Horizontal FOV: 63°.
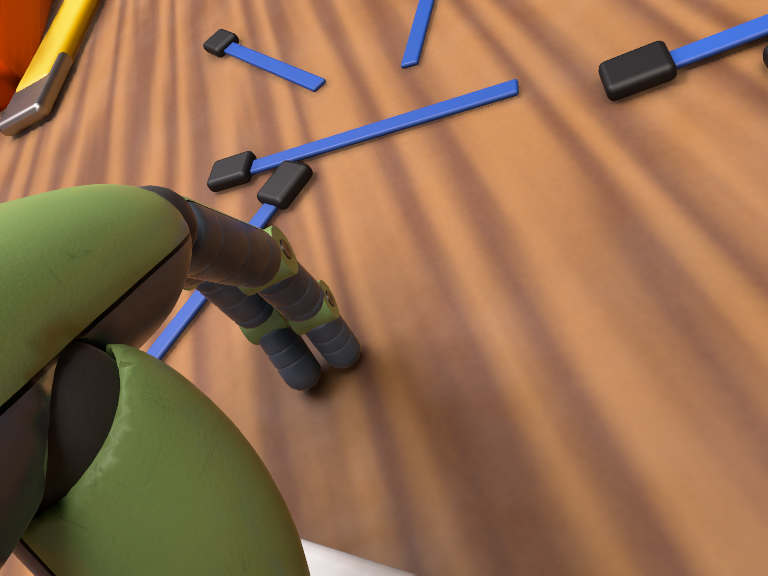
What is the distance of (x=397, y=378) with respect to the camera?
21.7 centimetres

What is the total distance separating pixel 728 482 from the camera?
15.6 centimetres

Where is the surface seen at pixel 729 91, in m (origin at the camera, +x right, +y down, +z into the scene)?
(0.124, -0.070, 0.226)

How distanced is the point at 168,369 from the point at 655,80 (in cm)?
22.1

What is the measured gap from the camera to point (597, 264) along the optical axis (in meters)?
0.209

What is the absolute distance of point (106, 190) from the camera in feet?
0.351

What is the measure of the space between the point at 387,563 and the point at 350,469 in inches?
1.30

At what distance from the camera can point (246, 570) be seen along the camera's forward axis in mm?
83

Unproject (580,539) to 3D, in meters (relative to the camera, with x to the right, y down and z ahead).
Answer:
(0.051, 0.065, 0.163)

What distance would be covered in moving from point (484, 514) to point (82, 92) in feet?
1.641

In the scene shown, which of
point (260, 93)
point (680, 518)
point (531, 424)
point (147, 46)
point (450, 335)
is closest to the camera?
point (680, 518)

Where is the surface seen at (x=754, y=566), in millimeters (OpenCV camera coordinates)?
(84, 63, 144)

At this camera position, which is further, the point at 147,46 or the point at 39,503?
the point at 147,46

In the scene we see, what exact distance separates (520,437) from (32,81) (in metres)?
0.545

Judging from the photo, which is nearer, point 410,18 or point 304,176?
point 304,176

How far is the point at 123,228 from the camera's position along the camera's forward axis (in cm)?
9.8

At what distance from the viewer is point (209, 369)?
0.262 m

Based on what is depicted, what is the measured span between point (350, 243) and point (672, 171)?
0.126m

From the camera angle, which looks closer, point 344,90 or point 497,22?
point 497,22

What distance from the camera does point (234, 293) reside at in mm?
200

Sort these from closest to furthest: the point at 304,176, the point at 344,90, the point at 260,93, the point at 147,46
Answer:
the point at 304,176
the point at 344,90
the point at 260,93
the point at 147,46

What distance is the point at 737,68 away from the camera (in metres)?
0.231
